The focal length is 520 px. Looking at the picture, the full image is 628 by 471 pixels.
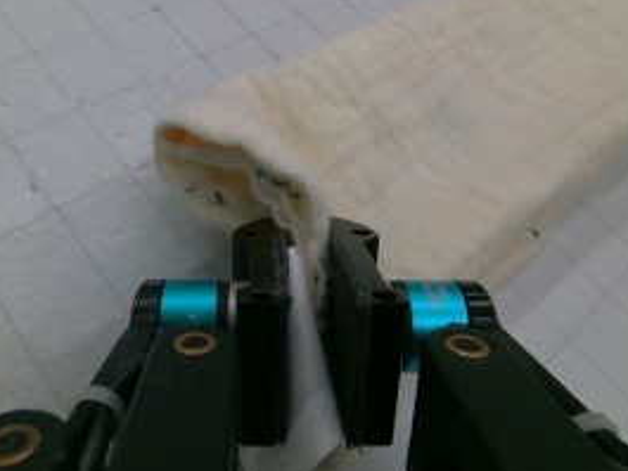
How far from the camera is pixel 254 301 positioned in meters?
0.072

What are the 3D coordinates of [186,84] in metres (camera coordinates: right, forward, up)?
(-0.036, 0.141, 0.042)

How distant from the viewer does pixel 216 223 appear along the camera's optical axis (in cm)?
10.5

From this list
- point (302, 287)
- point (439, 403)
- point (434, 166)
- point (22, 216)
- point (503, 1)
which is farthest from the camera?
point (503, 1)

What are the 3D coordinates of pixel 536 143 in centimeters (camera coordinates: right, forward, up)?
(6.1, 15.1, 2.6)

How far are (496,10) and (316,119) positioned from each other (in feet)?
0.240

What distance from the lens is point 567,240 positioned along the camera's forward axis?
0.147m

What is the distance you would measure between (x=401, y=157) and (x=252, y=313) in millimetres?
80

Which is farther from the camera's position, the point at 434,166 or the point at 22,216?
the point at 434,166

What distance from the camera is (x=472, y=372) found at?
0.063m

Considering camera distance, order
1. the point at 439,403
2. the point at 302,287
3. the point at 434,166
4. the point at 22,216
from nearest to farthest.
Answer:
the point at 439,403 → the point at 302,287 → the point at 22,216 → the point at 434,166

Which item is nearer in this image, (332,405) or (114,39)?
(332,405)

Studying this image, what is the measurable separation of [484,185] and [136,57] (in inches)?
4.02

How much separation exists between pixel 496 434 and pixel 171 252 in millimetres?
78

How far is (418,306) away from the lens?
7.8 cm

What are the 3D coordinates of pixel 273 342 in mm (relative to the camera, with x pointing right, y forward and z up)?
(-6, 72, -15)

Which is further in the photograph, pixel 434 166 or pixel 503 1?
pixel 503 1

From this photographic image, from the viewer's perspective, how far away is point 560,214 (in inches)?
5.93

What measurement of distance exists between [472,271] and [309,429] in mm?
69

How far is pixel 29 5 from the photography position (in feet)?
0.463

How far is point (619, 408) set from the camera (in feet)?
0.407

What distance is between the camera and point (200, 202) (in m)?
0.108
